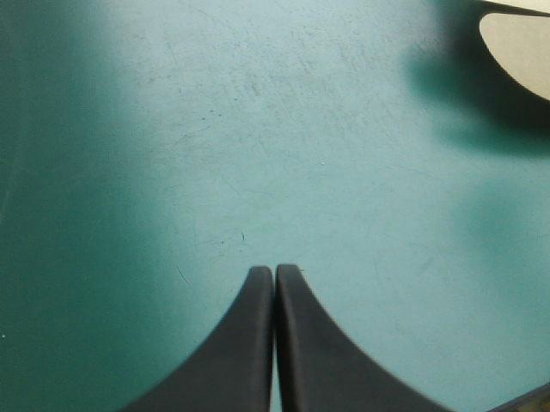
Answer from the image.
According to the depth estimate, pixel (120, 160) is 0.377 meters from the camera.
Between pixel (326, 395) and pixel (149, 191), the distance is 0.318 meters.
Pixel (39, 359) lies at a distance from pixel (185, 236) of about 0.123 meters.
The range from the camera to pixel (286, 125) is 0.413 meters.
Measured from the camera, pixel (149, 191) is 0.358 meters away.
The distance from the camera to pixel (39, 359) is 0.275 meters.
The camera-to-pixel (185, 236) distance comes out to 0.335 meters.
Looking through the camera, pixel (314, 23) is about 0.518 meters away.
